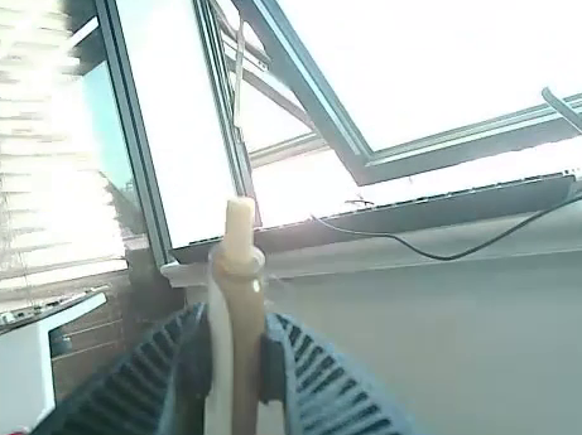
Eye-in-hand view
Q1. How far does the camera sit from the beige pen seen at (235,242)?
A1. 11.6 cm

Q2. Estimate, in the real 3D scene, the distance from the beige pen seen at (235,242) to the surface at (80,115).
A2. 64.9 cm

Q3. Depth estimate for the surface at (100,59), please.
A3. 71.7 cm

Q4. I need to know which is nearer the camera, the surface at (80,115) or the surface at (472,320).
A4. The surface at (472,320)

